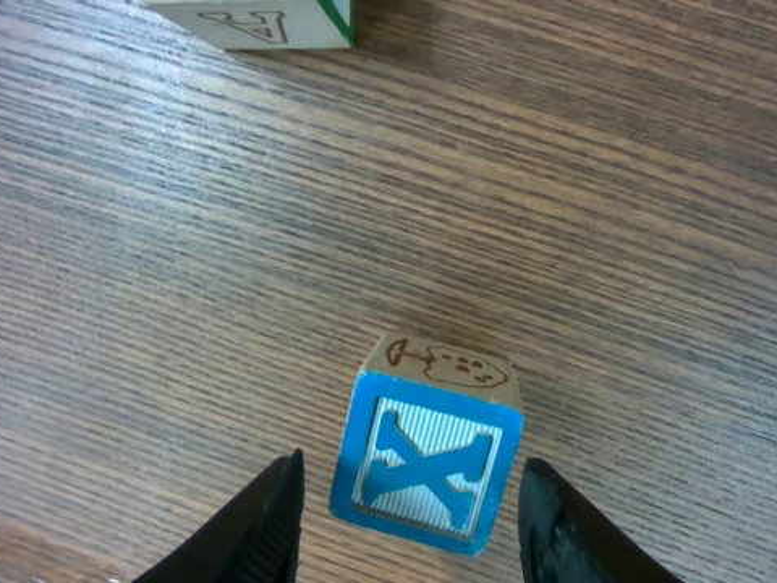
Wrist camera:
horizontal and vertical TCP correction for the cube at [436, 420] - 0.4 cm to the right; 1.8 cm up.
the cube at [436, 420] distance from viewpoint - 8.3 cm.
